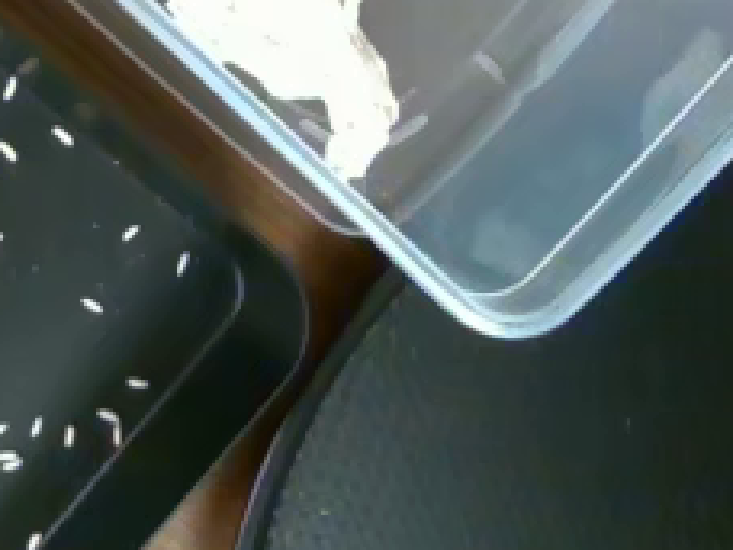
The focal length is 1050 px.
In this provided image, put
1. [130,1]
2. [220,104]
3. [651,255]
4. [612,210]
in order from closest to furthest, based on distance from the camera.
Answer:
[130,1], [612,210], [220,104], [651,255]

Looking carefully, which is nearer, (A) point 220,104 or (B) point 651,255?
(A) point 220,104

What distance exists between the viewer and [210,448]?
0.304 m

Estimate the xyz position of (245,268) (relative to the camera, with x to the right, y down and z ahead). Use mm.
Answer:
(-37, -2, 313)

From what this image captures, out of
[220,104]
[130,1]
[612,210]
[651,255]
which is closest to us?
[130,1]

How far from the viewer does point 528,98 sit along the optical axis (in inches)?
12.65

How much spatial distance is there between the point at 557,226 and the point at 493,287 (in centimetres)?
2.3

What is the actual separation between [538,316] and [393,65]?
4.51 inches

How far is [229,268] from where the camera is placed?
0.312 m

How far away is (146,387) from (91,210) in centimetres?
5.6

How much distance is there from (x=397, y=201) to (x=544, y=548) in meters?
0.133

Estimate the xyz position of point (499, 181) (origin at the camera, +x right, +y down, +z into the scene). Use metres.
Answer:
(0.036, -0.026, 0.292)

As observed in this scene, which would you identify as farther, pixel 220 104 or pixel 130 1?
pixel 220 104

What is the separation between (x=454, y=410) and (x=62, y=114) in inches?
6.07

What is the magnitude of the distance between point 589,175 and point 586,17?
0.091 meters

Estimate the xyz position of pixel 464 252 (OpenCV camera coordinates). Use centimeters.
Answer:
(2.4, -0.6, 26.8)

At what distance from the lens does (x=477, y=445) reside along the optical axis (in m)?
0.348

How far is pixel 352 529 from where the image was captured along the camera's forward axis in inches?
13.36

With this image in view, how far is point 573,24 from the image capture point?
326 mm

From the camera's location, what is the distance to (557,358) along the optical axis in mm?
351

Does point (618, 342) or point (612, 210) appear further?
point (618, 342)

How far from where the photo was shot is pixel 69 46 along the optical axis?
0.937 feet

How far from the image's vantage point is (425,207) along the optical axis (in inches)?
12.39
